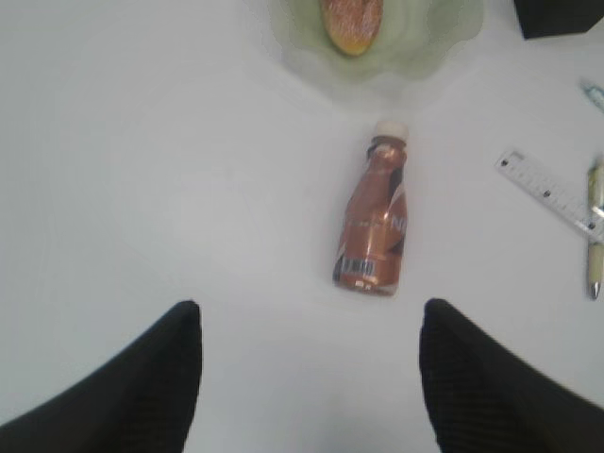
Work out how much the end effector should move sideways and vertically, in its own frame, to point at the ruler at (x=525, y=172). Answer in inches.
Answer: 8.6 in right and 2.3 in down
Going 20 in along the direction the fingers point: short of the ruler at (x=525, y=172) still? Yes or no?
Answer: no
